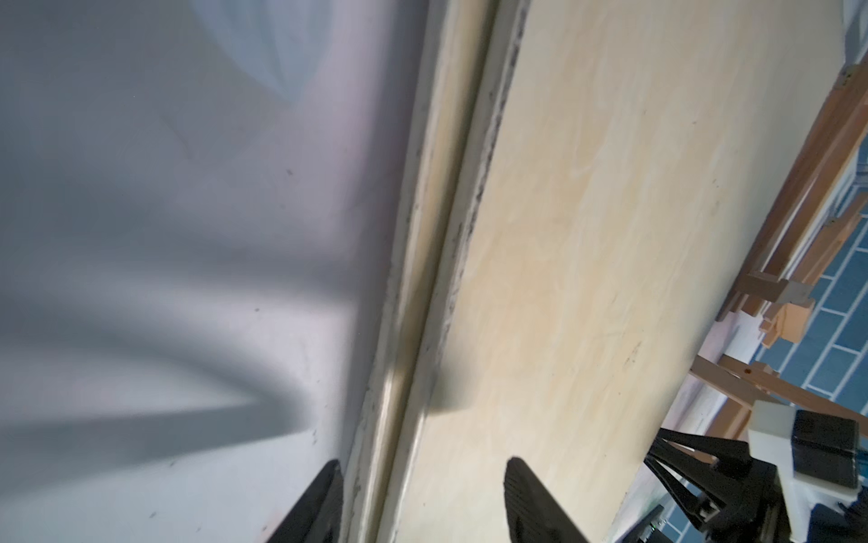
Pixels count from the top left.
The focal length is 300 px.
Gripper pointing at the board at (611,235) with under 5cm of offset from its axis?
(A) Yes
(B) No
(B) No

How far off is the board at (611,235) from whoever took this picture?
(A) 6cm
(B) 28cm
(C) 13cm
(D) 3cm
(C) 13cm

